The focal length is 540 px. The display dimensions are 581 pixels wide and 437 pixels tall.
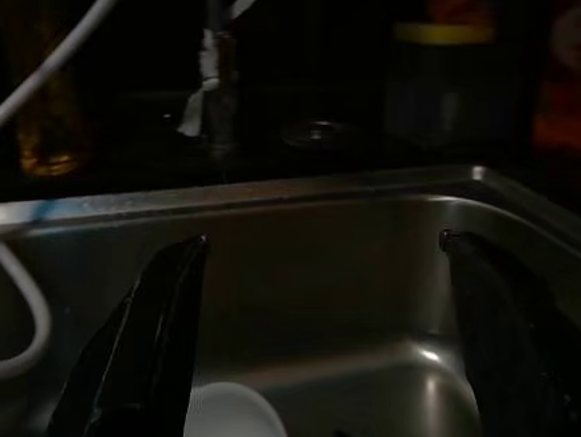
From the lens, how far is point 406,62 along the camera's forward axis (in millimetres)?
524

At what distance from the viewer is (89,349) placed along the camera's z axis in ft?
0.255

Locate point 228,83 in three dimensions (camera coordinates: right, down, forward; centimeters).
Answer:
(-5.2, -11.4, 44.8)

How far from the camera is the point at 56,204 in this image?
445mm

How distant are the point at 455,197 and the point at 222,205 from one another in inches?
8.32

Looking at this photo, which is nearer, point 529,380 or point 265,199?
point 529,380

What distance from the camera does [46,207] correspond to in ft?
1.452

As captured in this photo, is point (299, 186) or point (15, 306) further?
point (299, 186)

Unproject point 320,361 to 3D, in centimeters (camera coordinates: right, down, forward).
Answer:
(2.8, 13.2, 52.2)

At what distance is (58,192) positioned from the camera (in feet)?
1.482

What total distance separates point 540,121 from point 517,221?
11.8cm

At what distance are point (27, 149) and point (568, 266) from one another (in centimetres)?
44.6

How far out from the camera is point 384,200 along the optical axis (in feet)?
1.604

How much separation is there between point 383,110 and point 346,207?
0.147 m

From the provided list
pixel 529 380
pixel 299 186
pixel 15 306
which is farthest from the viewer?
pixel 299 186

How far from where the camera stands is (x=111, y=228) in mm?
443

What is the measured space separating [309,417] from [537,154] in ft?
1.067

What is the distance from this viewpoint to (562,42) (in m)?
0.485

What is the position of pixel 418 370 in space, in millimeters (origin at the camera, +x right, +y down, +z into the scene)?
(121, 142, 525)

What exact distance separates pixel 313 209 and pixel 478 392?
383mm

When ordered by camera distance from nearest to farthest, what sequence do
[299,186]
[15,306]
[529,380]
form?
[529,380], [15,306], [299,186]

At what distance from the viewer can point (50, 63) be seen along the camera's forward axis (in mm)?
383
